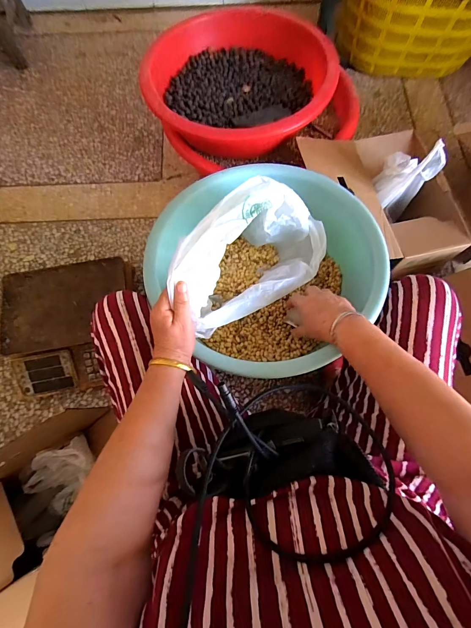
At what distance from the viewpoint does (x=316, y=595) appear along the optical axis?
23.9 cm

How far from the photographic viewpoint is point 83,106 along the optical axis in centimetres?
125.7

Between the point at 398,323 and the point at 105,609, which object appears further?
the point at 398,323

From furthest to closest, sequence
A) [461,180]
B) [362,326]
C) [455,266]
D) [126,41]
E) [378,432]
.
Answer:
[126,41], [461,180], [455,266], [378,432], [362,326]

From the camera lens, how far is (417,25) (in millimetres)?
1109

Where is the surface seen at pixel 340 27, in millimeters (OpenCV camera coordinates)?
(415, -1137, 1249)

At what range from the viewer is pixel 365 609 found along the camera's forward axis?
21.7 cm

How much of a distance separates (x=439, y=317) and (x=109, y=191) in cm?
110.0

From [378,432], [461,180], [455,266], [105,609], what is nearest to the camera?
[105,609]

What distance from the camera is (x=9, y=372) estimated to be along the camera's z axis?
90.7 centimetres

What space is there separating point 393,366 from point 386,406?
5.0 centimetres

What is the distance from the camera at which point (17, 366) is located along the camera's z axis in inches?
34.84

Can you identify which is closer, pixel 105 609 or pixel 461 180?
pixel 105 609

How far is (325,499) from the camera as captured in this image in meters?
0.305

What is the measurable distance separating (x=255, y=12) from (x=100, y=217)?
0.790 metres

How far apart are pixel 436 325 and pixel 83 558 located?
50.0 cm

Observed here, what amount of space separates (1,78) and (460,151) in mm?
1844

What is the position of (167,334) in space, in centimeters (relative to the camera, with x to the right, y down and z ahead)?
(-8.6, 2.6, 39.9)

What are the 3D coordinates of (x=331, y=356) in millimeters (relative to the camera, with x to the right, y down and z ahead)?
(133, 59, 436)

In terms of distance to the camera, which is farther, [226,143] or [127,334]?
[226,143]

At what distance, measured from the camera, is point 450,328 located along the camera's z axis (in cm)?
46.4

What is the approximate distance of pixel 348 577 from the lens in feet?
0.795

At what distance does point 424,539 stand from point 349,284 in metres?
0.417
